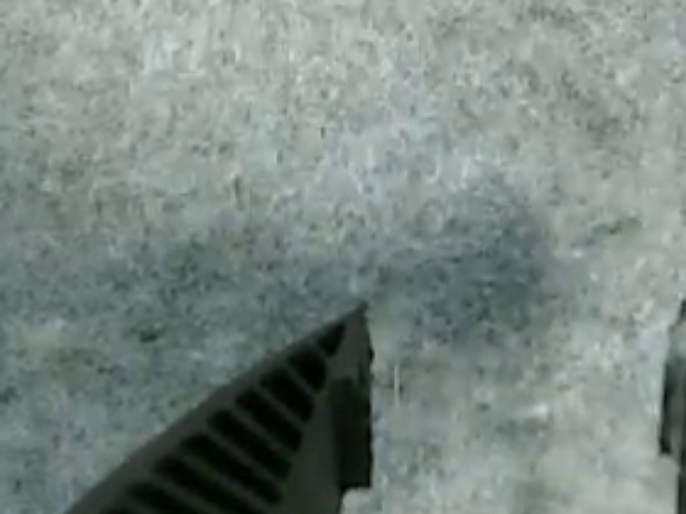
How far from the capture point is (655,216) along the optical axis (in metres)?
0.145

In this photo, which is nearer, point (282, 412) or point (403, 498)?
point (282, 412)

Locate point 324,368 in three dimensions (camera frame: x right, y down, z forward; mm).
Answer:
(-2, 12, 124)

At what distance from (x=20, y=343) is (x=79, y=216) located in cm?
2.1

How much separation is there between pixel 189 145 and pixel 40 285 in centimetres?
3.1

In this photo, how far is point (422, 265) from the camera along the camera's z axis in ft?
0.503

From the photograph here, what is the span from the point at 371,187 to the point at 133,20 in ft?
0.144

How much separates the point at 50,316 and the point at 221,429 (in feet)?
0.212

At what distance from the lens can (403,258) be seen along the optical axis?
15.4 centimetres

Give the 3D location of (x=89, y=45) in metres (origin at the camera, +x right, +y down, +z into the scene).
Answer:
(-0.038, -0.032, 0.167)

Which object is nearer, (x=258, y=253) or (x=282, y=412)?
(x=282, y=412)

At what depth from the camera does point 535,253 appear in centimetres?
14.9

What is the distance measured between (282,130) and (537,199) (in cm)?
3.8

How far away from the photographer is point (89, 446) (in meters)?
0.168

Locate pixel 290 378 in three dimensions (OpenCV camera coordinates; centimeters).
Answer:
(-0.6, 1.3, 12.1)

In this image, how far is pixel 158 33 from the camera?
6.44 inches

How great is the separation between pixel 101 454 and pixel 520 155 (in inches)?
2.95

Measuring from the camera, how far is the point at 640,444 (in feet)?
0.478

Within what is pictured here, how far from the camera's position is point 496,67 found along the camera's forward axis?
0.492 feet

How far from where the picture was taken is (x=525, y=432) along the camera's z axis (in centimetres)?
15.0

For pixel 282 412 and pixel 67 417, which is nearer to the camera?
pixel 282 412
